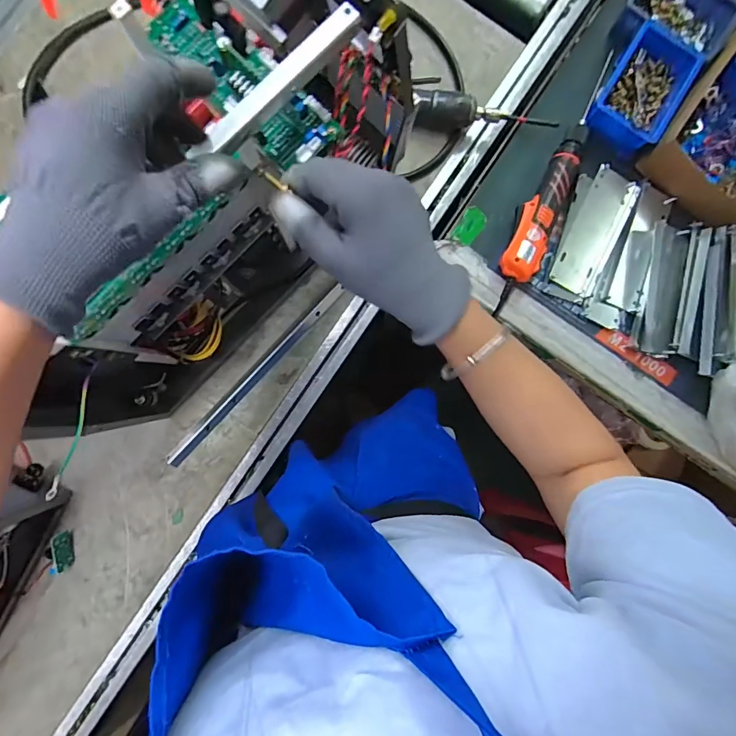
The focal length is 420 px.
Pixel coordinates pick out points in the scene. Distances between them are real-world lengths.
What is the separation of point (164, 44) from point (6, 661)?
0.759 m

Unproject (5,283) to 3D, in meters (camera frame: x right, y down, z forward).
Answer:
(-0.169, -0.039, 0.199)

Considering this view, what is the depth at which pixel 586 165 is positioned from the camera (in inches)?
23.69

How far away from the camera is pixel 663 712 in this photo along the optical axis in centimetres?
14.4

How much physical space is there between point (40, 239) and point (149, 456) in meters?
0.451

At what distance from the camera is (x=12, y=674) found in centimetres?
56.4

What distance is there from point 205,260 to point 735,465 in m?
0.754

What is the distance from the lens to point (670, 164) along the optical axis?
59.1 centimetres

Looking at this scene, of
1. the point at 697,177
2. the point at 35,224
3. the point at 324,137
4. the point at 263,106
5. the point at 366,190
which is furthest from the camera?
the point at 697,177

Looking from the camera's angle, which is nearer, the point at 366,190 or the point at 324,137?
the point at 366,190

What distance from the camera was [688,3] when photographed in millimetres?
609

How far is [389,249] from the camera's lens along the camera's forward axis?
27.1cm

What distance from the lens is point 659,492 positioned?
0.270m

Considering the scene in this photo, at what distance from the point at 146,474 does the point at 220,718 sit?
438 millimetres

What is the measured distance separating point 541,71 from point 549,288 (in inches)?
13.28

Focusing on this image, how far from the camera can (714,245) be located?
0.595 metres

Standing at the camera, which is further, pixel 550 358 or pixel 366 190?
pixel 550 358

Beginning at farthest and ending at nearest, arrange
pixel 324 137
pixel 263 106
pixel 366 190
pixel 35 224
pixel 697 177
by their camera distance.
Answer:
pixel 697 177
pixel 324 137
pixel 263 106
pixel 366 190
pixel 35 224

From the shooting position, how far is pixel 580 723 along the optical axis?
148 mm

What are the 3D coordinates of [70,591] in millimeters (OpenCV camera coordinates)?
(-399, 300, 570)

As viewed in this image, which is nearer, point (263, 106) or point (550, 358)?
point (263, 106)

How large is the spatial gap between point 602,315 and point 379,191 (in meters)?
0.478

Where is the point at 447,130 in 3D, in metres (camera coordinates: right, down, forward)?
(0.116, -0.346, 0.619)
